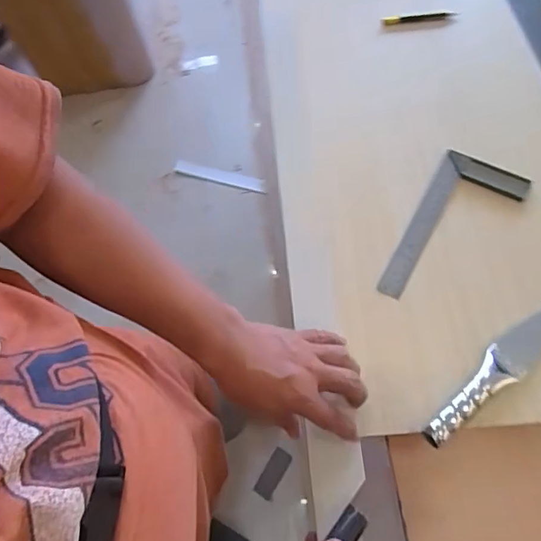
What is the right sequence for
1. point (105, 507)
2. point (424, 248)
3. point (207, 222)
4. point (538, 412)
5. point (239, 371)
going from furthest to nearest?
point (207, 222) → point (424, 248) → point (538, 412) → point (239, 371) → point (105, 507)

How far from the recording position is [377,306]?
1.760 feet

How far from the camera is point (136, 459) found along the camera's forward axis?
31.5 centimetres

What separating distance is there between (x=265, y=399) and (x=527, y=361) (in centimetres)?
26.5

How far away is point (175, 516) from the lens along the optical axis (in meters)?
0.350

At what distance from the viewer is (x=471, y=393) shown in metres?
0.476

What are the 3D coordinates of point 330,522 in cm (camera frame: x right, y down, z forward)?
(5.2, 21.7, 46.4)

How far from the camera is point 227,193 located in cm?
150.6

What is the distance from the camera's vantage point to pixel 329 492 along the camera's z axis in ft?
1.550

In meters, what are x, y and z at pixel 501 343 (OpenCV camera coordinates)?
(0.229, 0.067, 0.499)

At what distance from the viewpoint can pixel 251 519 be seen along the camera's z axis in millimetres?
1193

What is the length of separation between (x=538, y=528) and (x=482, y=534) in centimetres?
5.3

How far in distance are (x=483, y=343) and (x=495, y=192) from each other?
18.2 centimetres

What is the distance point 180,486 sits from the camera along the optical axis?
364 millimetres

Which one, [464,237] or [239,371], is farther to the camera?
[464,237]

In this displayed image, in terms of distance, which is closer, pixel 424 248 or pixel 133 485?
pixel 133 485

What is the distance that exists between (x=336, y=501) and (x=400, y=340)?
0.532 ft

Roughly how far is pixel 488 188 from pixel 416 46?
1325 mm

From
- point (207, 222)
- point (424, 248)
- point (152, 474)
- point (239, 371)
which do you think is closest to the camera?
point (152, 474)

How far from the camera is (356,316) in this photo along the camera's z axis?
539 millimetres

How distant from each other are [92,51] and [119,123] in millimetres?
323

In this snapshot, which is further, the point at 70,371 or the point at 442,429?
the point at 442,429

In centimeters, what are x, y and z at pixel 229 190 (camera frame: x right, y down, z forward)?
(-13.3, -26.9, 150.4)
